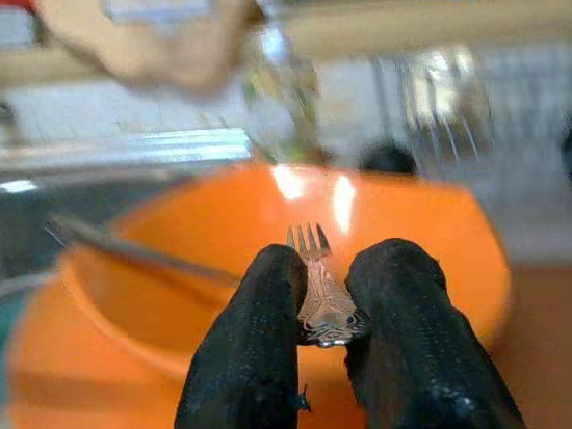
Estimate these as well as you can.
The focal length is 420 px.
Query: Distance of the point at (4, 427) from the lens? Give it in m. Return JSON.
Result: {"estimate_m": 0.192}
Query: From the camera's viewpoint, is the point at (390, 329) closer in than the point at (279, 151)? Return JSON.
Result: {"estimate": true}
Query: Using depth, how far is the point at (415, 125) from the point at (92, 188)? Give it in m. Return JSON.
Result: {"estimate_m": 0.414}
